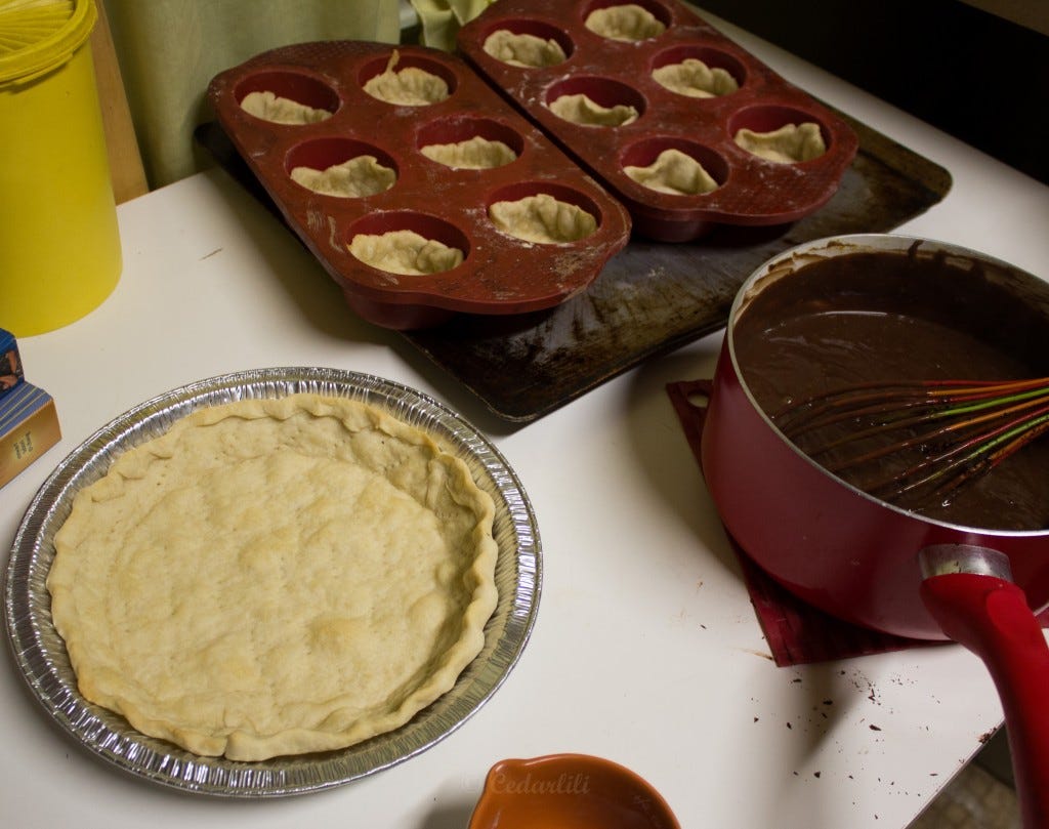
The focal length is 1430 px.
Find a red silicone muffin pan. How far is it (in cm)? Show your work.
Position in the image: (417, 182)
Edge pixels: (218, 76), (593, 277)
Apparent span = sqrt((593 - 218)^2 + (277 - 76)^2) = 425 px
Actual span ≈ 25.8 cm
Depth = focal length * actual span / apparent span = 1430 * 25.8 / 425 = 86.8 cm
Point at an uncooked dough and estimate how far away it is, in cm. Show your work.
Position in the image: (274, 576)
Edge pixels: (53, 614), (494, 541)
Apparent span = sqrt((494 - 53)^2 + (614 - 541)^2) = 447 px
Actual span ≈ 22.0 cm
Depth = focal length * actual span / apparent span = 1430 * 22.0 / 447 = 70.4 cm
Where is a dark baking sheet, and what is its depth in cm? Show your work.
Position in the image: (647, 287)
Edge pixels: (422, 349), (947, 192)
Apparent span = sqrt((947 - 422)^2 + (349 - 192)^2) = 548 px
Actual span ≈ 32.8 cm
Depth = focal length * actual span / apparent span = 1430 * 32.8 / 548 = 85.6 cm
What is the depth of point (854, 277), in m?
0.791
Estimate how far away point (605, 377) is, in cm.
80.4
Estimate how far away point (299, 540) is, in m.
0.723
